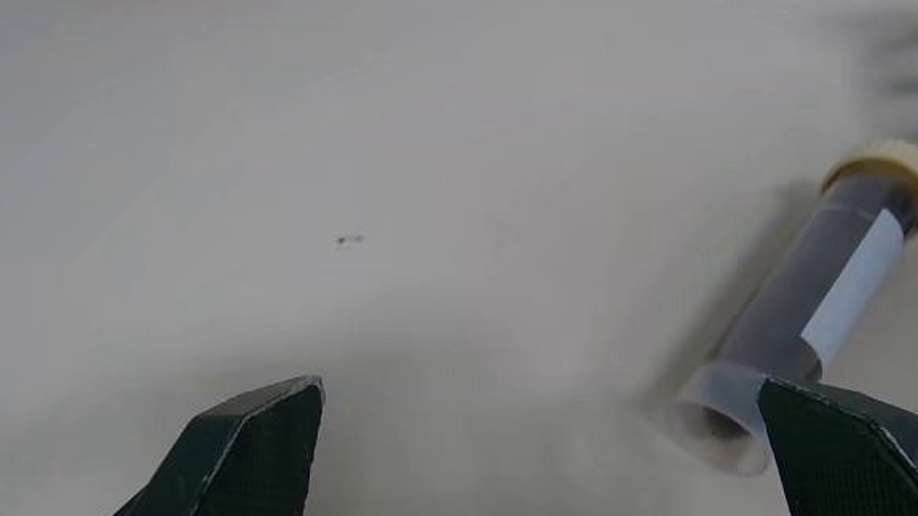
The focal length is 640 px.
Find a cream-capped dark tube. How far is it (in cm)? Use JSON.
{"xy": [877, 197], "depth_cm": 19.1}
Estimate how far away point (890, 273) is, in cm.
19.4
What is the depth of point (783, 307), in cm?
17.1
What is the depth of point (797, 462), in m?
0.091
